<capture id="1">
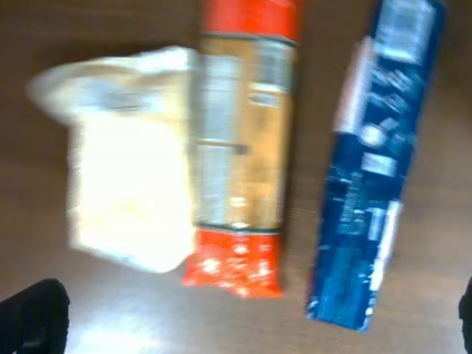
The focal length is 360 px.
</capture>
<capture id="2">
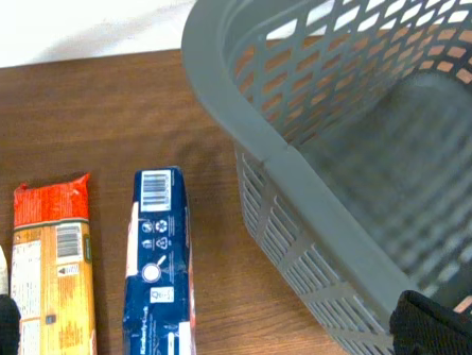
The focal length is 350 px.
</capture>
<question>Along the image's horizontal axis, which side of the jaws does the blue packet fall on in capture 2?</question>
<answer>left</answer>
